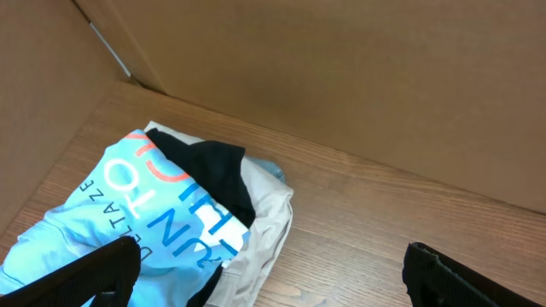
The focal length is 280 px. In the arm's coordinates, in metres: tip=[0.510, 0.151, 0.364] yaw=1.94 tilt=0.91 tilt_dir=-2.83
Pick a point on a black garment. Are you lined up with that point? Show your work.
Black garment: pixel (209, 159)
Where the gripper would land if it went straight down: (253, 280)
Error right in the image ≈ -0.070 m
Error up in the image ≈ 0.154 m
Image right, in the arm's axes = (cos(yaw), sin(yaw)) = (cos(1.94), sin(1.94)) = (-0.361, 0.933)
Image up, in the arm's axes = (-sin(yaw), cos(yaw)) = (-0.933, -0.361)
Move = error right × image right + error up × image up = -0.070 × (-0.361, 0.933) + 0.154 × (-0.933, -0.361) = (-0.118, -0.121) m
New position = tip + move = (0.510, 0.151) + (-0.118, -0.121) = (0.392, 0.030) m
Length of the move = √((-0.118)² + (-0.121)²) = 0.169 m
Lined up (within 0.02 m)? 0.169 ≥ 0.02, so no
